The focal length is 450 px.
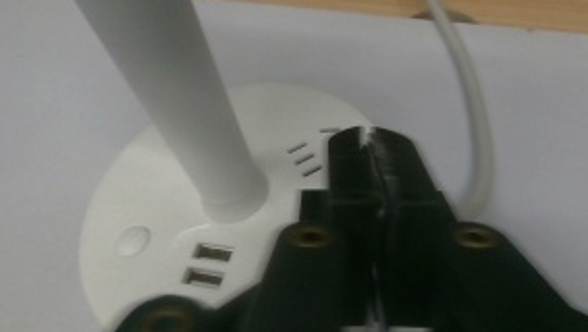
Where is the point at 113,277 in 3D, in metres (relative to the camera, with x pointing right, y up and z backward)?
(-0.059, -0.036, -0.154)

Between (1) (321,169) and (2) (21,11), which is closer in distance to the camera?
(1) (321,169)

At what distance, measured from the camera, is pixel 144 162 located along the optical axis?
18.2 centimetres

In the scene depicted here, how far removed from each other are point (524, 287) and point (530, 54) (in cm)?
19.5

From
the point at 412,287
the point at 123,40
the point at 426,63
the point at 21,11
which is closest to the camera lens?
the point at 412,287

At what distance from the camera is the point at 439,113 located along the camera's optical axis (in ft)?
0.678

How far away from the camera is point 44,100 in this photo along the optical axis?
0.266 meters

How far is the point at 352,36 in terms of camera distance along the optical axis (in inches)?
9.89

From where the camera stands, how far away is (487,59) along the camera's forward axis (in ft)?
0.727

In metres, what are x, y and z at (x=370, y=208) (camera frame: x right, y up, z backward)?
(0.013, -0.007, -0.077)

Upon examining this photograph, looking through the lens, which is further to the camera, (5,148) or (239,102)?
(5,148)

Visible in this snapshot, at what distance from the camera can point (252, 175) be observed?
0.150 meters

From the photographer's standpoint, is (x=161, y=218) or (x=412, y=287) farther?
(x=161, y=218)

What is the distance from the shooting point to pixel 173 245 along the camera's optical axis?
156mm

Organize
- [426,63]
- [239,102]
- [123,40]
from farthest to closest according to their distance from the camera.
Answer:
1. [426,63]
2. [239,102]
3. [123,40]

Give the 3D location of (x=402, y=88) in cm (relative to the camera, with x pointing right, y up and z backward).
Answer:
(5.4, 3.9, -22.1)

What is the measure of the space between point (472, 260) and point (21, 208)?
0.217 meters

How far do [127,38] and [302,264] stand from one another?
6.7 cm

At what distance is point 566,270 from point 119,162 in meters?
0.172

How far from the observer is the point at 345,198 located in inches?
3.07

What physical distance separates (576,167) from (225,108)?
0.144 meters

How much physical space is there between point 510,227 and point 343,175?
11.2 centimetres

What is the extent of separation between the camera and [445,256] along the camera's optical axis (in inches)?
2.65
